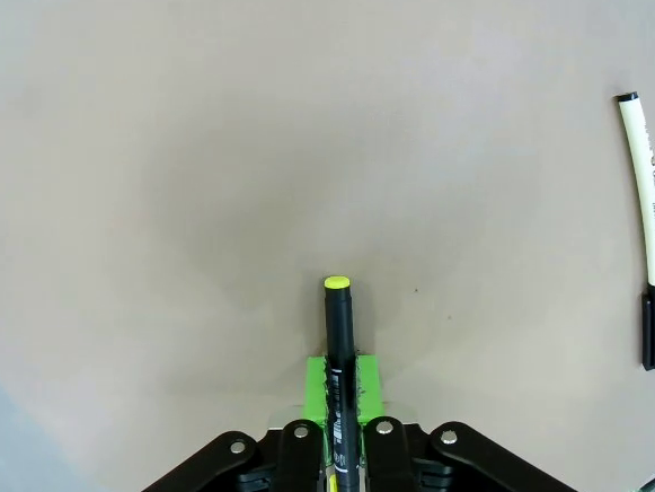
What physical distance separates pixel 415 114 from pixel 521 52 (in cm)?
5.1

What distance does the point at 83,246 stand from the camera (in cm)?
14.8

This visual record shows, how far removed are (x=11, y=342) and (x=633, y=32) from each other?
1.089 feet

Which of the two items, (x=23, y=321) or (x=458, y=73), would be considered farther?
(x=23, y=321)

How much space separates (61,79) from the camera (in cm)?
13.2

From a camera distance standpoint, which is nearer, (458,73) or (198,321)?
(458,73)

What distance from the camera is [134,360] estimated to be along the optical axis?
16.0 centimetres

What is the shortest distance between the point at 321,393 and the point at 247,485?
0.04m

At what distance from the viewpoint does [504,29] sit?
12.9 centimetres

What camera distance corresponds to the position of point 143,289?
6.00 inches

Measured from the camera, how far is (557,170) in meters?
0.14

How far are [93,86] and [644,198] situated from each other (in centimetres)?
23.4

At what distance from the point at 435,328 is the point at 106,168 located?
0.474 ft

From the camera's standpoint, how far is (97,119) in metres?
0.14

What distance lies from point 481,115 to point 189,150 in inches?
4.22

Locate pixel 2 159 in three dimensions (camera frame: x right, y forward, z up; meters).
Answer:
(-0.146, 0.139, 0.040)

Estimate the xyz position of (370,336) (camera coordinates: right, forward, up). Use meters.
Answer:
(0.017, 0.157, -0.035)

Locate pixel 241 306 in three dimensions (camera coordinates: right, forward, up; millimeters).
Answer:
(-33, 154, -23)

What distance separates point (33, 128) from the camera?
13.6 centimetres

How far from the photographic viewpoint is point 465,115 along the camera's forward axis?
137 mm

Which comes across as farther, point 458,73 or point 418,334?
point 418,334
